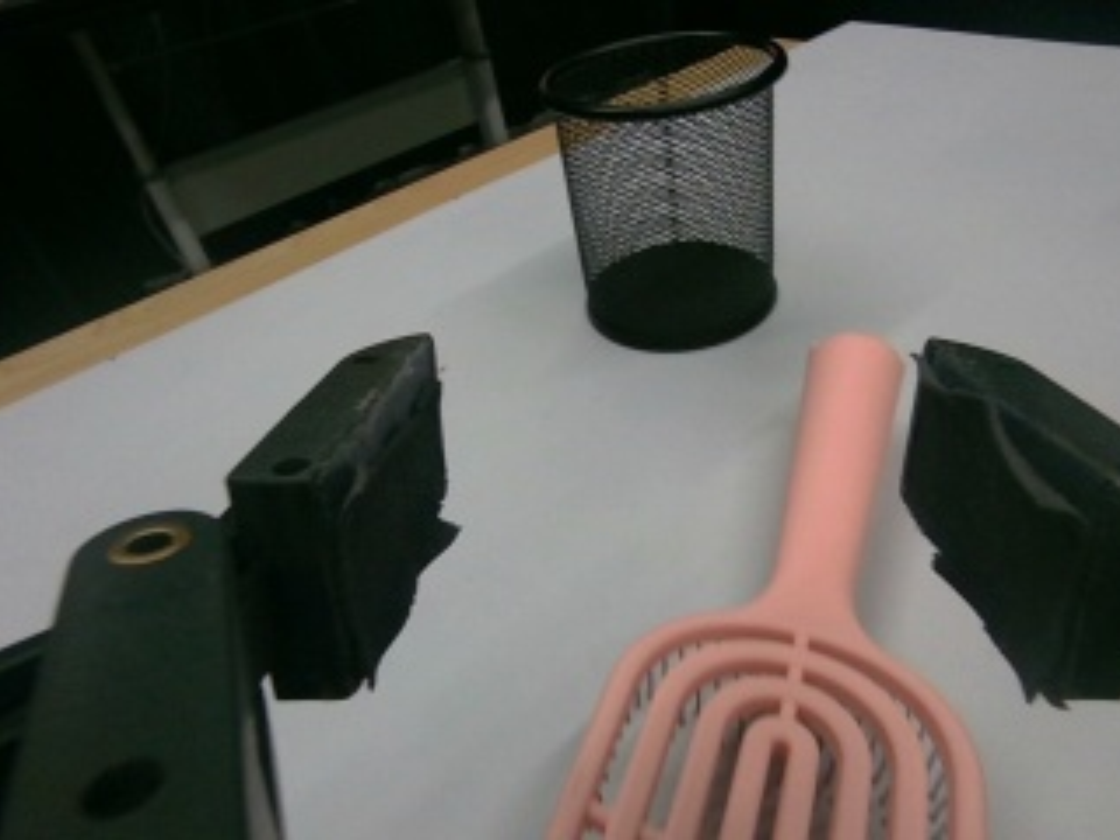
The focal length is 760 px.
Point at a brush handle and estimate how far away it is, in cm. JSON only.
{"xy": [852, 393], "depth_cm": 22.3}
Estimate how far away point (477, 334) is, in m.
0.338
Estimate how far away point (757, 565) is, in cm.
22.0
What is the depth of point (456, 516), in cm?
25.1
